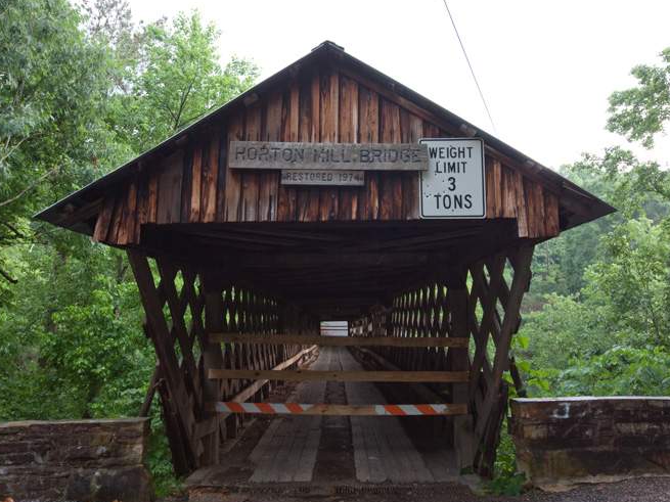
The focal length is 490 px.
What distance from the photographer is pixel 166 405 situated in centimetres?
495

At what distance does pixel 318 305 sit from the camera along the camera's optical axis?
1624cm

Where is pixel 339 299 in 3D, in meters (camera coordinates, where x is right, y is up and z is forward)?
(0.11, -1.27, 13.12)

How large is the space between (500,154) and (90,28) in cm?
2249

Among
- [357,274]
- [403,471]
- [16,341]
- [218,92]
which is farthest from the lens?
[218,92]

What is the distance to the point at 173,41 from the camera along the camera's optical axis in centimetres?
1731

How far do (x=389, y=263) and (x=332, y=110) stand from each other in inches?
88.2

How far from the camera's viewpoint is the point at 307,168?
13.6 ft

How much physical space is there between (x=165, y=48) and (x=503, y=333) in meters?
17.0

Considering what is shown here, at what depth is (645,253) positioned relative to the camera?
65.1 ft

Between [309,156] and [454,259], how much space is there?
8.18 feet

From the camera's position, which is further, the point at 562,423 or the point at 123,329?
the point at 123,329

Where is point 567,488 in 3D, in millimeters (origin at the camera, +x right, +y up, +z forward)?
(1984, -2026, 4165)

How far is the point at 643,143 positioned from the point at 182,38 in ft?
55.0

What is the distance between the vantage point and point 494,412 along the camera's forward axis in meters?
4.90

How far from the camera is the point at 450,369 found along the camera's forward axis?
6.68m

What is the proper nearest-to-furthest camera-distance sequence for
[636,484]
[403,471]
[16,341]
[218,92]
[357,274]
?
[636,484]
[403,471]
[357,274]
[16,341]
[218,92]

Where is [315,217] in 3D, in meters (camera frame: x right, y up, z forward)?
(-0.16, 0.28, 4.12)

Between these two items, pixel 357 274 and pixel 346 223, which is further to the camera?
pixel 357 274

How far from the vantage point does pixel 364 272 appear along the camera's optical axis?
843 cm

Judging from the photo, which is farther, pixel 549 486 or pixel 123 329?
pixel 123 329

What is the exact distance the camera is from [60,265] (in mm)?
14986

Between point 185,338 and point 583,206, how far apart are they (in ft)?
13.6
